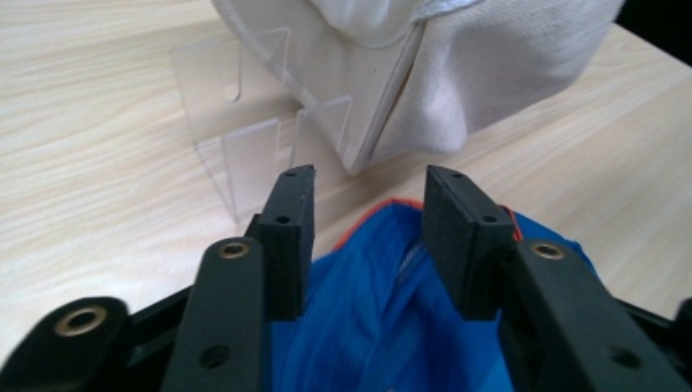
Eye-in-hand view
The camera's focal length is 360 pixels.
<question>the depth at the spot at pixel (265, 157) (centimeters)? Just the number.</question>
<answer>16.6</answer>
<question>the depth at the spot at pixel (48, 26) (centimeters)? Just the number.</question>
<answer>26.9</answer>
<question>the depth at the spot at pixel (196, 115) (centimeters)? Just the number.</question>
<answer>20.6</answer>
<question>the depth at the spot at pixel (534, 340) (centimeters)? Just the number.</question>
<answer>6.5</answer>
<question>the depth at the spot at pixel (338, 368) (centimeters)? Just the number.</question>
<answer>14.0</answer>
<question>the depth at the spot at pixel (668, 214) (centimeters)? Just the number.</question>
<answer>25.9</answer>
